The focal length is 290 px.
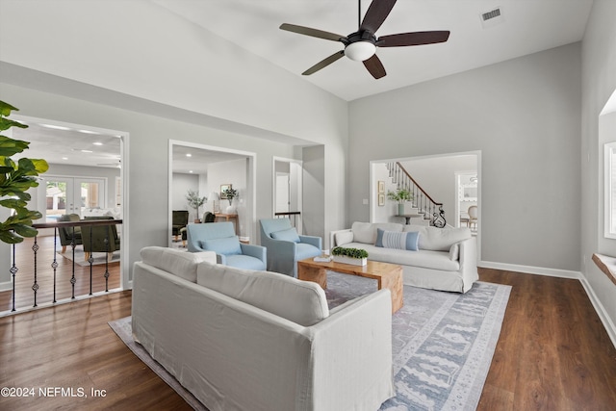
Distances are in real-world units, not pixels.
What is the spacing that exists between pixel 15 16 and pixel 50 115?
106 centimetres

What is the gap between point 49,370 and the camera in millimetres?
2088

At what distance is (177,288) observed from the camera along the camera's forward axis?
1.91 meters

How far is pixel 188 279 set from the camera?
1.97 meters

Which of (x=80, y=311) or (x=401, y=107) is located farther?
(x=401, y=107)

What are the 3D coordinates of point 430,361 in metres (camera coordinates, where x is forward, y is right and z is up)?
(2.17, 0.92, -1.16)

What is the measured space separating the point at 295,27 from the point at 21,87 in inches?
119

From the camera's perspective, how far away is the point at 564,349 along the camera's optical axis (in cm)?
235

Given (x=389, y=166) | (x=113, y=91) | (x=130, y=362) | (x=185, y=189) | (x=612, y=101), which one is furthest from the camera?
(x=185, y=189)

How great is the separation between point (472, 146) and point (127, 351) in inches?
226

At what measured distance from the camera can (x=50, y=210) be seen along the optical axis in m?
10.2

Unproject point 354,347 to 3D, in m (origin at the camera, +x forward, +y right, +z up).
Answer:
(1.43, 0.23, -0.70)

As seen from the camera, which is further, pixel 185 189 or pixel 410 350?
pixel 185 189

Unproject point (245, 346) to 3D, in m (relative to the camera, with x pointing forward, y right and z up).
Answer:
(1.41, -0.30, -0.68)

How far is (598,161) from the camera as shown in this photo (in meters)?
3.22

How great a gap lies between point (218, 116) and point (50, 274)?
11.9 feet

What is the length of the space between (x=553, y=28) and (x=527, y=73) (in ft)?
2.65

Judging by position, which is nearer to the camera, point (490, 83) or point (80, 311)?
point (80, 311)

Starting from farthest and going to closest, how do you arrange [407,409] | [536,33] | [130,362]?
[536,33]
[130,362]
[407,409]

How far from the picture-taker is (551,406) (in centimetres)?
171

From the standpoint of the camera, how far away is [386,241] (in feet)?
15.0

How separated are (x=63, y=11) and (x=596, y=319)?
606 centimetres

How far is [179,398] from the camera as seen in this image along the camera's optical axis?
1791mm
